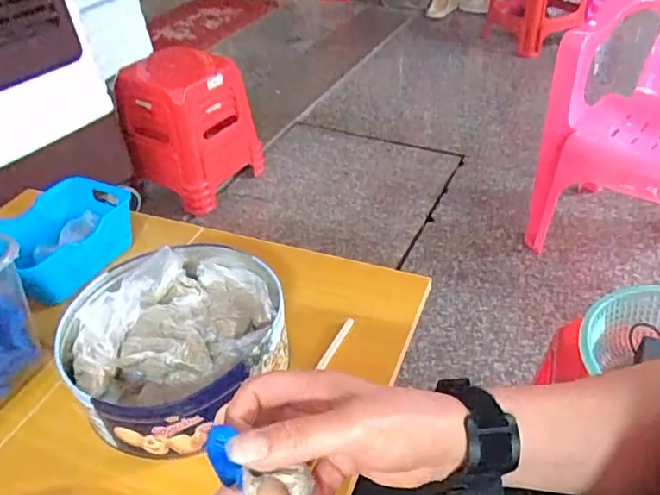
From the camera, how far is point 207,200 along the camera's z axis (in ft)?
4.798

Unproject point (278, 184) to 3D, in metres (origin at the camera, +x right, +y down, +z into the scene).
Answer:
(-0.144, -0.175, 1.554)

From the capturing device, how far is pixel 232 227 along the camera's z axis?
1432 millimetres

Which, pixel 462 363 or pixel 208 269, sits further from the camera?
pixel 462 363

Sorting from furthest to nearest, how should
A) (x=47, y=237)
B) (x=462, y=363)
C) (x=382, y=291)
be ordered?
1. (x=462, y=363)
2. (x=47, y=237)
3. (x=382, y=291)

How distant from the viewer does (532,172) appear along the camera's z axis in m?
1.524

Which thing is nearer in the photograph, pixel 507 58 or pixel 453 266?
pixel 453 266

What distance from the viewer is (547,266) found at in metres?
1.241

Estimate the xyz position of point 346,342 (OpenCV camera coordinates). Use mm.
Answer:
(16, 93, 537)

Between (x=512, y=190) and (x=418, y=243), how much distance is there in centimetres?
33.7

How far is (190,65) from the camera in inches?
57.67

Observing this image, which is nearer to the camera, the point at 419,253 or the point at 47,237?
the point at 47,237

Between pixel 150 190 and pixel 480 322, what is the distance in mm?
904

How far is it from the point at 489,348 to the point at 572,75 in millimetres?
588

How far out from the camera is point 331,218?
4.718ft

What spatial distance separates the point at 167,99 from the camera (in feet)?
4.274

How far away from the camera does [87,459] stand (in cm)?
46.3

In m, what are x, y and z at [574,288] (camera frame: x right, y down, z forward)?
(0.537, 0.090, 1.190)

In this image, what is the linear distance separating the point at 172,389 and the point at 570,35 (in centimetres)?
97.8

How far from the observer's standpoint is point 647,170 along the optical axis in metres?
1.056

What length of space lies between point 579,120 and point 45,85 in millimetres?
1104

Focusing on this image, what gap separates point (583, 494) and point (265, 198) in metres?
1.244

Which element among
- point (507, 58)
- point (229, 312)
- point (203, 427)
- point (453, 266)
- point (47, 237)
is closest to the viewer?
point (203, 427)
